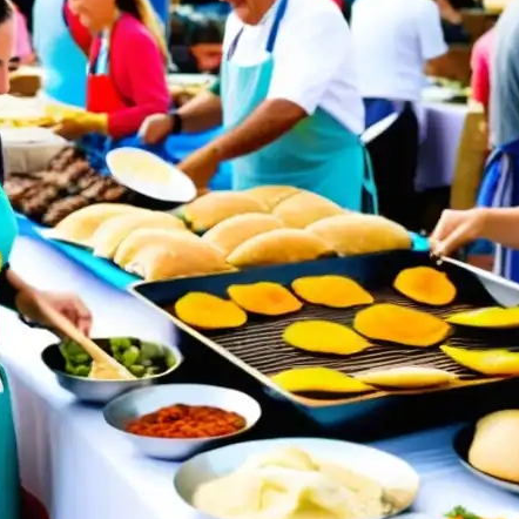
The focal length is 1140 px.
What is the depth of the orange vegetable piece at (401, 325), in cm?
189.6
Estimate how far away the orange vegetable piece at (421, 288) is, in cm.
210.9
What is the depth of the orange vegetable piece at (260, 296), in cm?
204.1
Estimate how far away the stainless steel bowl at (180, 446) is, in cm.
176.1
